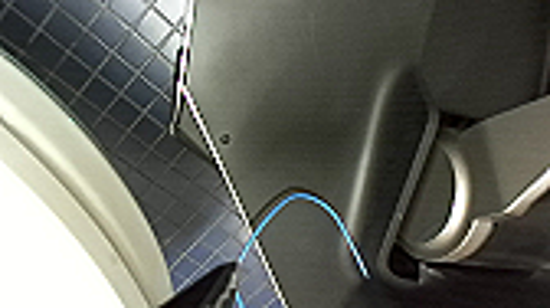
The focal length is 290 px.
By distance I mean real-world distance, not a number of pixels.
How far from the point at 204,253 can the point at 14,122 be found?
59.1cm

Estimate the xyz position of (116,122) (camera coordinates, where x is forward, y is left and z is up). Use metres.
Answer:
(0.572, 0.303, 0.077)

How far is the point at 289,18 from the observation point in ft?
0.871

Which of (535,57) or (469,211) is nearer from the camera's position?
(469,211)

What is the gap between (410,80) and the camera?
281 millimetres

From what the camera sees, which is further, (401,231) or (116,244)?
(401,231)

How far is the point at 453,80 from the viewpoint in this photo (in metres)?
0.335

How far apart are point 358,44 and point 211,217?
499mm

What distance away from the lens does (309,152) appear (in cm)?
29.9

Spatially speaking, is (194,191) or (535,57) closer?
(535,57)

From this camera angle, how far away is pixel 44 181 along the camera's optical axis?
6.02 inches

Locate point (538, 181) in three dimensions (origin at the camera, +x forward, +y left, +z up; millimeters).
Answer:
(195, -179, -13)

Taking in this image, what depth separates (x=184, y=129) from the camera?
282mm

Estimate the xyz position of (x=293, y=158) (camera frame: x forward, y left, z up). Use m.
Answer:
(0.298, -0.022, 0.003)

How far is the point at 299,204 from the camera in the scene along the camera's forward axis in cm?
31.1

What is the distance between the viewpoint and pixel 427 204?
272 millimetres

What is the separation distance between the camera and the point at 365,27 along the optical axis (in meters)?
0.280

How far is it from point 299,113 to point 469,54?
214mm

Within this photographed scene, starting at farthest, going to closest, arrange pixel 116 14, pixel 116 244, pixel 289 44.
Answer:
pixel 116 14 > pixel 289 44 > pixel 116 244

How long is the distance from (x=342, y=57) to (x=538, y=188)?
0.604 ft

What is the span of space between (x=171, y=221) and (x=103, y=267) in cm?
50.6

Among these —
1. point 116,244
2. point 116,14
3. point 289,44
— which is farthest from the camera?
point 116,14

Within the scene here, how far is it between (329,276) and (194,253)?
17.11 inches
